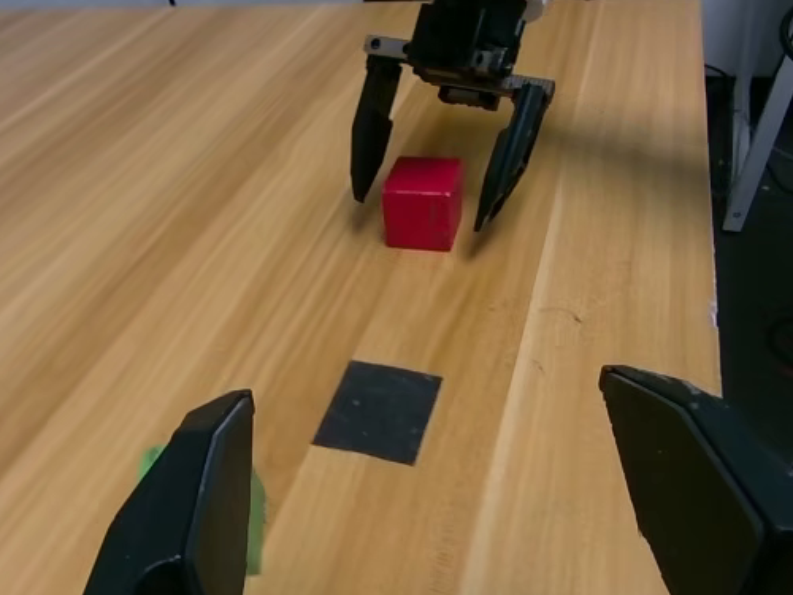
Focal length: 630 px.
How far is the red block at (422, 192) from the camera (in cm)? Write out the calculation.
True size ≈ 5.2 cm
Edge pixels: (419, 248), (424, 157)
Apparent size = √((424 − 419)² + (248 − 157)²) = 91 px
Distance = focal length × true size ÷ apparent size = 630 × 5.2 ÷ 91 = 36.0 cm
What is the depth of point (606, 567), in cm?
23.5
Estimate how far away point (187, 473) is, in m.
0.09
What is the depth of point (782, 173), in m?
1.57
